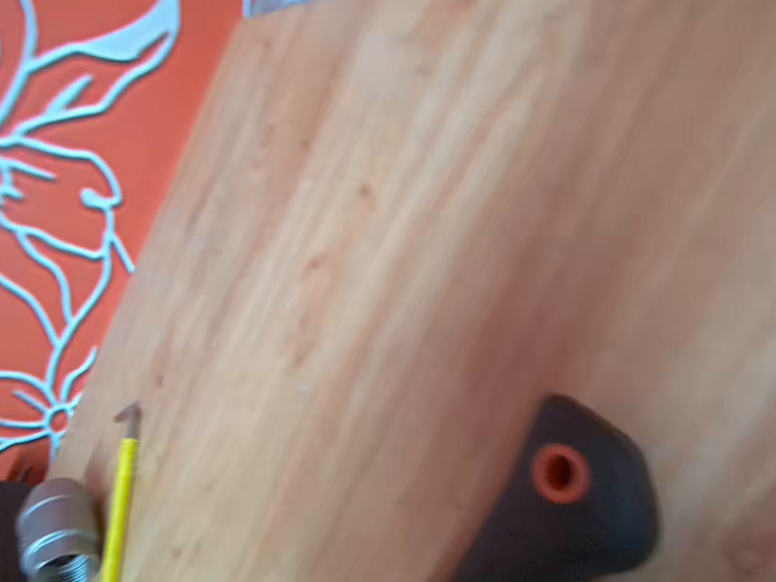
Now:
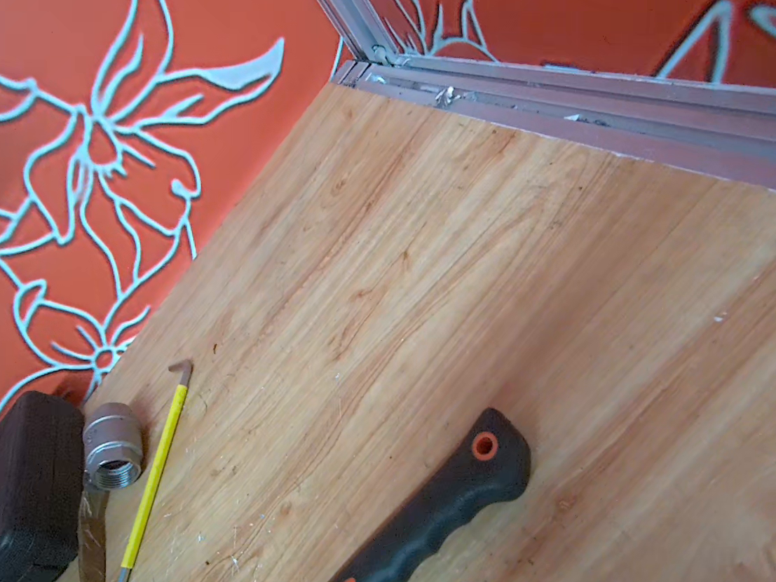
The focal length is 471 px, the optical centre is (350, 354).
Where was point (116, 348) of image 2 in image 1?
[70, 405]
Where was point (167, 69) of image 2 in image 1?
[35, 52]
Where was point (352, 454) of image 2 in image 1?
[342, 503]
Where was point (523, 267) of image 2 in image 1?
[548, 146]
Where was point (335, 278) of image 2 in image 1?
[281, 252]
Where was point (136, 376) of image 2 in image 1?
[89, 435]
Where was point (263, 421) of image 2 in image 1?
[223, 469]
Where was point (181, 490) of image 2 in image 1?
[143, 580]
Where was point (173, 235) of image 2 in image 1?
[101, 256]
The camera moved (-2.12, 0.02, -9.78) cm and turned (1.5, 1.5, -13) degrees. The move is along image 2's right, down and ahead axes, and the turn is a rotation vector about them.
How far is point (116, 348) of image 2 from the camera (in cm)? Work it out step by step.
Same point in image 1: (70, 405)
Lens distortion: small
With the camera's turn undone = (70, 405) rotated by (-1.5, -1.5, 13) degrees = (47, 351)
Parallax in x = 47 − 116 = -69 px
Pixels from centre = 47 − 350 = -303 px
Depth = (focal length × move right − pixels from centre × move ahead) ÷ parallax = (471 × (-2.12) − (-303) × (-9.78)) ÷ (-69) = (-998.52 − 2963.34) ÷ (-69) = -3961.86 ÷ (-69) = 57.4 cm
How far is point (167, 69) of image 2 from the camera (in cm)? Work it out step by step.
Same point in image 1: (35, 52)
Lens distortion: small, but non-square pixels can throw off triangulation
Depth ≈ 47.5 cm
